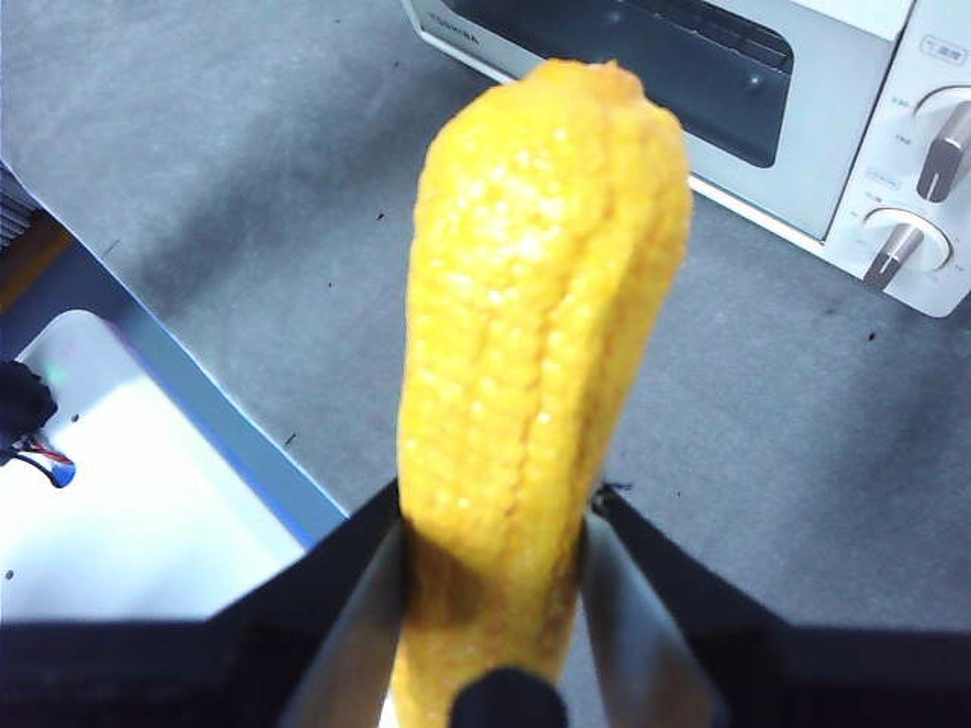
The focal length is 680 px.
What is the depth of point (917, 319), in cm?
36.0
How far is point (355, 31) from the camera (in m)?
0.53
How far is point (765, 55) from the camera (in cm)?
26.8
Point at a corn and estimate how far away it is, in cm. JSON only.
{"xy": [554, 205], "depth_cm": 8.4}
